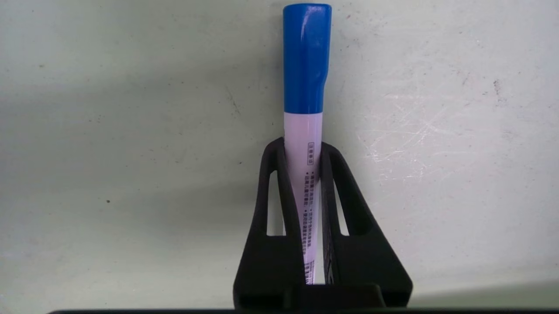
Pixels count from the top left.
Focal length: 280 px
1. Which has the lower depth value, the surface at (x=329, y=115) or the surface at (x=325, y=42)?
surface at (x=325, y=42)
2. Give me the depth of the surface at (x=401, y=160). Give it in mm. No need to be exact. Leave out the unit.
129
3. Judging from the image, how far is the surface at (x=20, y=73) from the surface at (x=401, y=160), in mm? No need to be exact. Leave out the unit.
169
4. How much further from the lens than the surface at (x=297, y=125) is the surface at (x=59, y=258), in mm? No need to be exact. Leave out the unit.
37
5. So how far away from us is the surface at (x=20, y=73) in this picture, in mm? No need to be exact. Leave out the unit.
117
